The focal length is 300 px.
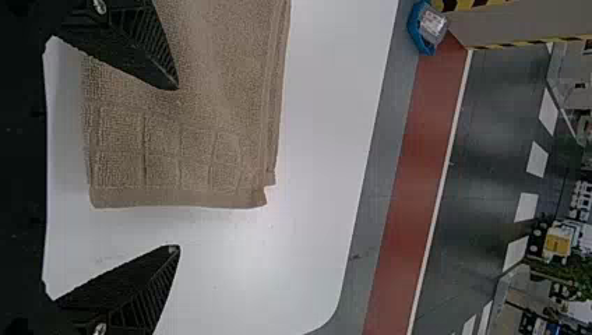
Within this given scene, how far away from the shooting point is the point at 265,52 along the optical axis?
0.927 feet

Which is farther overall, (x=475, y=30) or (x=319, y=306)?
(x=475, y=30)

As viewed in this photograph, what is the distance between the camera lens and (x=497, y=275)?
17.722 feet

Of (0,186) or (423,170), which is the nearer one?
(0,186)

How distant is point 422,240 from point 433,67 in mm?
1518

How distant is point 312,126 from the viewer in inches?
14.68

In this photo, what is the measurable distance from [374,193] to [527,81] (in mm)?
3980

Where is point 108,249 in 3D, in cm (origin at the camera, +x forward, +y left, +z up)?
(24.4, 15.6, -6.7)

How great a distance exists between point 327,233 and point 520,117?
5285 millimetres

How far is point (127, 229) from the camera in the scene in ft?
0.82

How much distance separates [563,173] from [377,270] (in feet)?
34.84

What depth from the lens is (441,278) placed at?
3337 millimetres

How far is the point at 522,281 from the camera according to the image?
6893 mm

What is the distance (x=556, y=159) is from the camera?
25.677 feet

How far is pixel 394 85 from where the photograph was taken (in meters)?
1.99

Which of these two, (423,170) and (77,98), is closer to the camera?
(77,98)

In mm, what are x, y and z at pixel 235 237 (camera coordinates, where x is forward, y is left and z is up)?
(326, 70, -77)

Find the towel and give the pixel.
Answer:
(189,133)
